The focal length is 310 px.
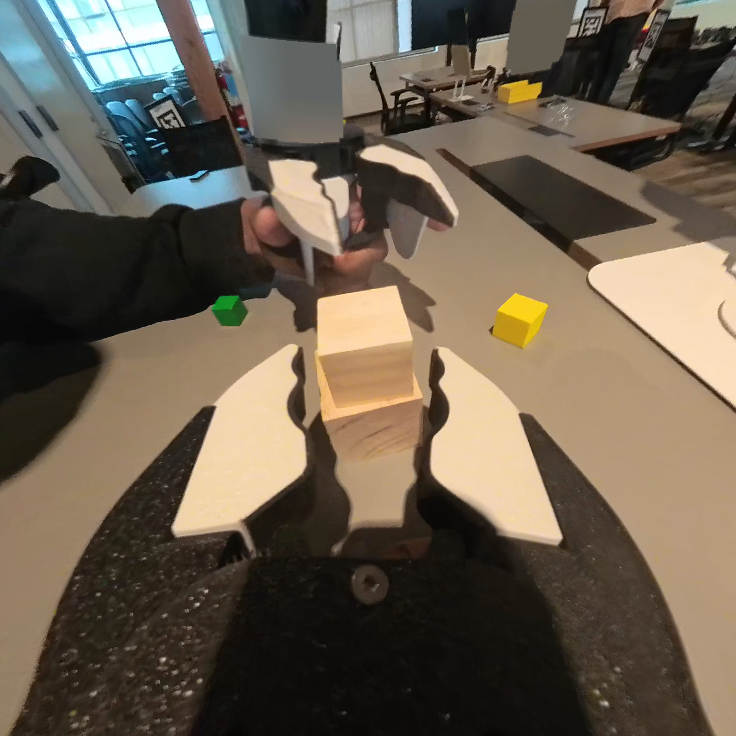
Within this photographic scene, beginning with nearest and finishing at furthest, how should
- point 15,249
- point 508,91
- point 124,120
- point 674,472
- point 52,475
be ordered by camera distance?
point 674,472
point 52,475
point 15,249
point 508,91
point 124,120

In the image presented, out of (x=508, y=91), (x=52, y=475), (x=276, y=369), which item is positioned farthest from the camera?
(x=508, y=91)

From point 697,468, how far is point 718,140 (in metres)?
5.385

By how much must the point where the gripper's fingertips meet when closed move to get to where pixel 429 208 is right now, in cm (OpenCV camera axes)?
(3.4, -7.6, 2.4)

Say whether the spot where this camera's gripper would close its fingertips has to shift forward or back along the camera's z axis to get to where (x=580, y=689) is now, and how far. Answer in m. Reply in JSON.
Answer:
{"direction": "back", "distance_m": 0.104}

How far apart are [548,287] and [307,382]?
0.223 m

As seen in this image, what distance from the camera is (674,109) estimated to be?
85.32 inches

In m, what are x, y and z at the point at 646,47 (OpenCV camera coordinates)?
(2.320, -2.671, 2.576)

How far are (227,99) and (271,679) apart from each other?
10.504 ft

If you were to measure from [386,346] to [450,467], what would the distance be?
6.3 centimetres

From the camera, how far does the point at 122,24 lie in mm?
4058

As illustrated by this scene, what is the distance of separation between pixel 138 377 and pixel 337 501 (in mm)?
206

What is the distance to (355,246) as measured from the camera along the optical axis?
0.783 feet

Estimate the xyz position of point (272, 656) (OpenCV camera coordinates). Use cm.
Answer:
(-1.3, 3.9, 4.1)

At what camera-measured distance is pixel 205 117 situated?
2.283 metres

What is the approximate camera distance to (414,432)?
173 millimetres

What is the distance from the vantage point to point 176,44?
2.041 metres

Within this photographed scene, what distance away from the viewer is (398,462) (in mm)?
183

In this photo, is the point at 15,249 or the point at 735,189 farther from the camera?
the point at 735,189

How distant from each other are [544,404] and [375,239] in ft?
0.554

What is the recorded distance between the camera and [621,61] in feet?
10.235

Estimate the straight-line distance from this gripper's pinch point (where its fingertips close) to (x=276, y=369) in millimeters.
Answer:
50

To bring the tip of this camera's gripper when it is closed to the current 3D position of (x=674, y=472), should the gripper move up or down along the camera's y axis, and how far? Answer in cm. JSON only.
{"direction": "down", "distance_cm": 6.5}

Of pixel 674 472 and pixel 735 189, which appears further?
pixel 735 189

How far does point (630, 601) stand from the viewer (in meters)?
0.050

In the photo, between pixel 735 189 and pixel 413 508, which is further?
pixel 735 189

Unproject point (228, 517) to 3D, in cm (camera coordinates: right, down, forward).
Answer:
(-2.8, 3.0, 6.2)
